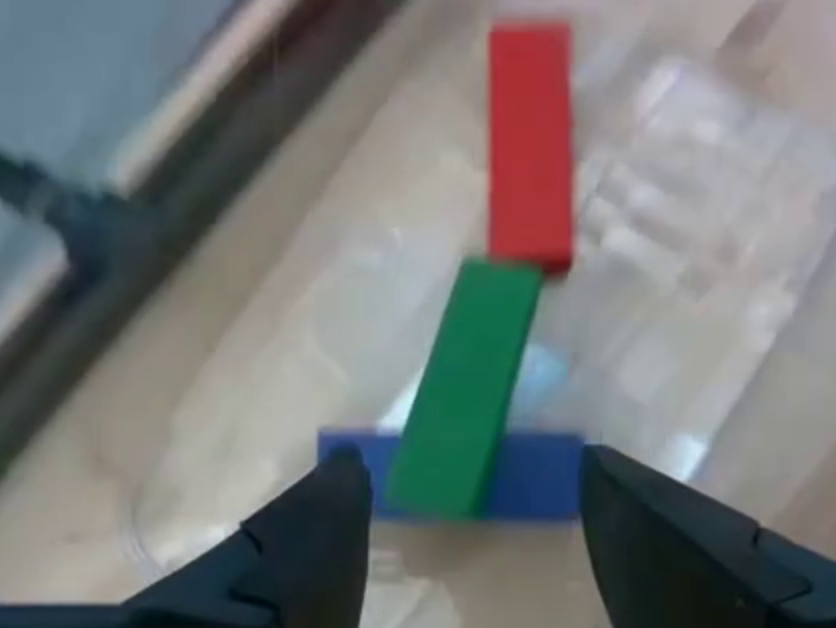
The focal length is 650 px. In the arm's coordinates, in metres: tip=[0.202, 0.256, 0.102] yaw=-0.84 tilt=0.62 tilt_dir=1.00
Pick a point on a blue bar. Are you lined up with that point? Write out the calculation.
Blue bar: pixel (539, 477)
Spot straight below the gripper: (499, 497)
Offset right in the image ≈ 0.011 m
Offset up in the image ≈ 0.005 m
Image right, in the arm's axes = (cos(yaw), sin(yaw)) = (cos(-0.84), sin(-0.84)) = (0.667, -0.745)
Image up, in the arm's axes = (-sin(yaw), cos(yaw)) = (0.745, 0.667)
Move = offset right × image right + offset up × image up = 0.011 × (0.667, -0.745) + 0.005 × (0.745, 0.667) = (0.011, -0.005) m
Goal = tip + move = (0.202, 0.256) + (0.011, -0.005) = (0.213, 0.251) m
Length of the move = √(0.011² + (-0.005)²) = 0.012 m
Lined up (within 0.02 m)? 0.012 < 0.02, so yes
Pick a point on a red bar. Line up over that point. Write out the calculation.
Red bar: pixel (531, 139)
Spot straight below the gripper: (499, 497)
Offset right in the image ≈ 0.013 m
Offset up in the image ≈ 0.103 m
Image right, in the arm's axes = (cos(yaw), sin(yaw)) = (cos(-0.84), sin(-0.84)) = (0.667, -0.745)
Image up, in the arm's axes = (-sin(yaw), cos(yaw)) = (0.745, 0.667)
Move = offset right × image right + offset up × image up = 0.013 × (0.667, -0.745) + 0.103 × (0.745, 0.667) = (0.085, 0.059) m
Goal = tip + move = (0.202, 0.256) + (0.085, 0.059) = (0.287, 0.315) m
Length of the move = √(0.085² + 0.059²) = 0.103 m
Lined up before moving (within 0.02 m)? 0.103 ≥ 0.02, so no
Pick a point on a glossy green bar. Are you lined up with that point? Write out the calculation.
Glossy green bar: pixel (465, 385)
Spot straight below the gripper: (499, 497)
Offset right in the image ≈ -0.007 m
Offset up in the image ≈ 0.028 m
Image right, in the arm's axes = (cos(yaw), sin(yaw)) = (cos(-0.84), sin(-0.84)) = (0.667, -0.745)
Image up, in the arm's axes = (-sin(yaw), cos(yaw)) = (0.745, 0.667)
Move = offset right × image right + offset up × image up = -0.007 × (0.667, -0.745) + 0.028 × (0.745, 0.667) = (0.016, 0.024) m
Goal = tip + move = (0.202, 0.256) + (0.016, 0.024) = (0.218, 0.280) m
Length of the move = √(0.016² + 0.024²) = 0.029 m
Lined up (within 0.02 m)? 0.029 ≥ 0.02, so no
